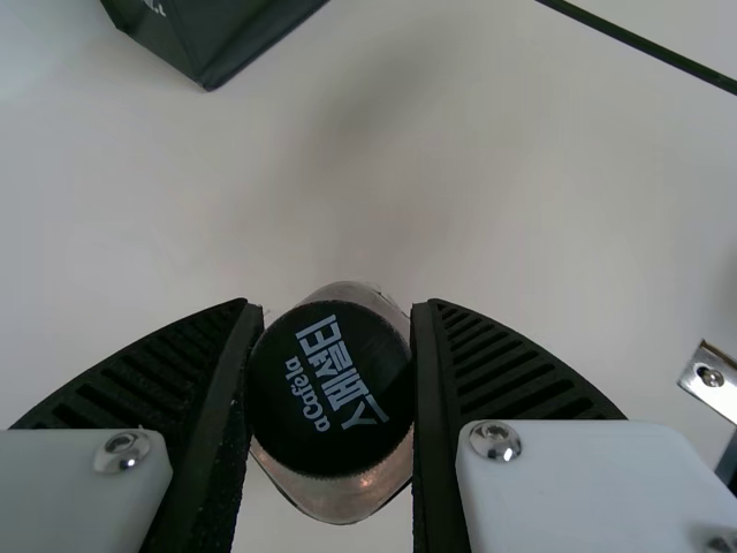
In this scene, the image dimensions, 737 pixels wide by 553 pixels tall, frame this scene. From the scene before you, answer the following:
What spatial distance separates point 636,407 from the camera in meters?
0.283

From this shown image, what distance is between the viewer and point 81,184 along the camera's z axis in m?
0.358

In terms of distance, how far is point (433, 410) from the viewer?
8.5 centimetres

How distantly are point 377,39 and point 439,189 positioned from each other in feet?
0.559

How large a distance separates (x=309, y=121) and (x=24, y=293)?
251mm

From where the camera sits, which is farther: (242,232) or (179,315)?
(242,232)

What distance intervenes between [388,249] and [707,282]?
0.227m

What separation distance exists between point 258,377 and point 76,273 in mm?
296

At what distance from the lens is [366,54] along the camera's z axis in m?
0.407

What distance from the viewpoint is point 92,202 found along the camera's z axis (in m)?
0.351

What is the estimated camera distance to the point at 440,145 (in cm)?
36.6

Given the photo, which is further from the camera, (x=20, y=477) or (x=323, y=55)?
(x=323, y=55)

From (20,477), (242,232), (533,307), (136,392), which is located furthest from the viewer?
(242,232)

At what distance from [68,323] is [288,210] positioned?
0.571 ft

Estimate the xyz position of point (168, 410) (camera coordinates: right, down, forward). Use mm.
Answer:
(-37, 26, 82)

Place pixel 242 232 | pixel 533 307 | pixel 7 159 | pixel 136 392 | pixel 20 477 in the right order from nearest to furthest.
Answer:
1. pixel 20 477
2. pixel 136 392
3. pixel 533 307
4. pixel 242 232
5. pixel 7 159

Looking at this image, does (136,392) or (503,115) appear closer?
(136,392)

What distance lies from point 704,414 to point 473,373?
27.6 cm

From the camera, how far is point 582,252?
0.326 metres

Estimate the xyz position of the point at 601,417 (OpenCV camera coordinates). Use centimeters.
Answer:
(4.1, 2.6, 7.9)

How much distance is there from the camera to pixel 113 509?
0.191 ft

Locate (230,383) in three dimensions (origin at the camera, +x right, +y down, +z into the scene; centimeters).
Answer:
(-2.8, 2.3, 9.2)

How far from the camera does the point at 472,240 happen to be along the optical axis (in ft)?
1.089
